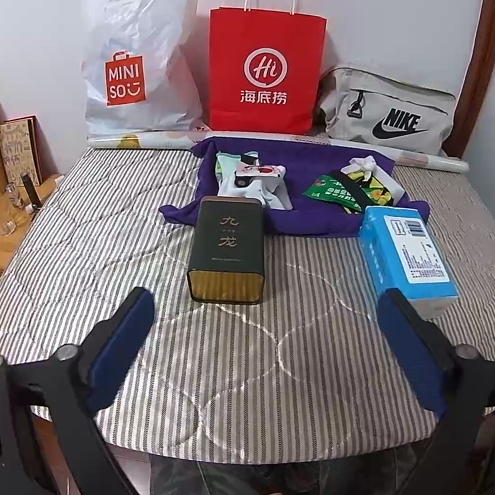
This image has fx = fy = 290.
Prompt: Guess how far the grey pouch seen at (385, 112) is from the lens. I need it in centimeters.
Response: 58.2 centimeters

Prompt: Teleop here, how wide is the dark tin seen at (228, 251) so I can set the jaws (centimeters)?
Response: 7.8 centimeters

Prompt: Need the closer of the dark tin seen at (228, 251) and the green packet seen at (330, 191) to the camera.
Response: the dark tin

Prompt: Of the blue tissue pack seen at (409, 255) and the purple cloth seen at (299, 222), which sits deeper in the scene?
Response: the purple cloth

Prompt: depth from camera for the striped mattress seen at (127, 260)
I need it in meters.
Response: 0.357 meters

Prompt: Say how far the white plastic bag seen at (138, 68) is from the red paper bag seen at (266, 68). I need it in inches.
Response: 9.9 inches

